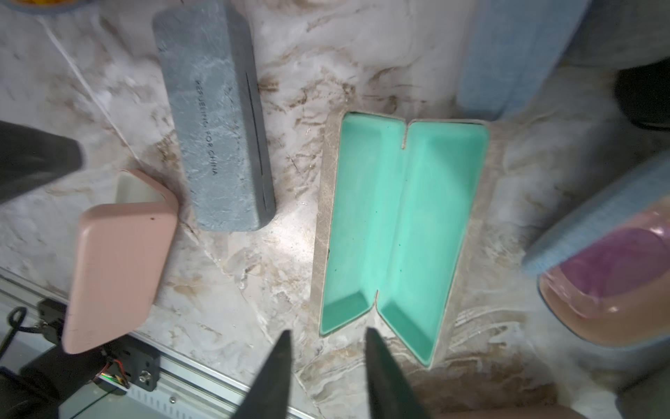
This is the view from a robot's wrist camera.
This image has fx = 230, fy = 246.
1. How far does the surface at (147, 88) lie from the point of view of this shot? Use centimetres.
22.4 centimetres.
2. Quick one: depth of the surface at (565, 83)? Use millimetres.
157 millimetres.
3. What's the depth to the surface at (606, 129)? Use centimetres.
15.9 centimetres.
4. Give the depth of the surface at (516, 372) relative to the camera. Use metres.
0.218 metres.
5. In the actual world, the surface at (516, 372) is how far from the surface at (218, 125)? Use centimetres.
33.1 centimetres.
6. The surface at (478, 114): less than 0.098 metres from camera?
Nope.
